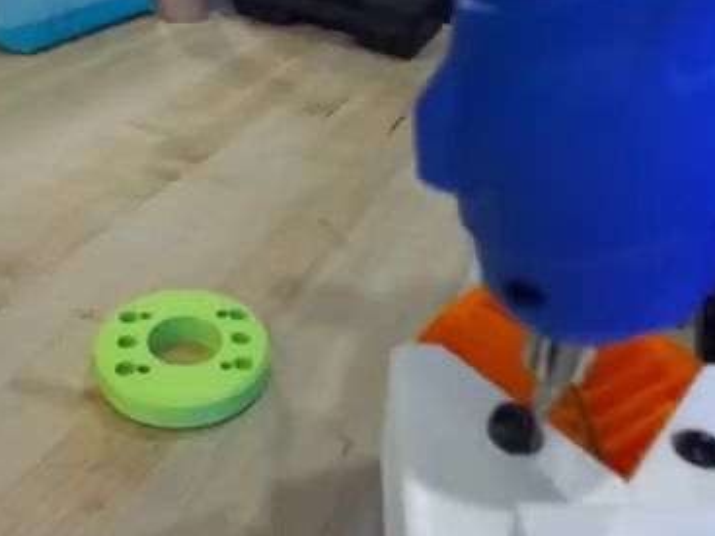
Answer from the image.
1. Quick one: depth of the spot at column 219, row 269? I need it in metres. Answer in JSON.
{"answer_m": 0.457}
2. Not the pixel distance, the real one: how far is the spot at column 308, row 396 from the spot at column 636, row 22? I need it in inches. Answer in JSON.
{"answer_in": 12.8}
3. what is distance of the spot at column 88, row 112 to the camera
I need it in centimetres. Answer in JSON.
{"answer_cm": 60.2}
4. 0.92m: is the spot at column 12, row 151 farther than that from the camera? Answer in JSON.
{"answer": false}
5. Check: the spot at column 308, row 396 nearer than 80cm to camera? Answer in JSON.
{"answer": true}
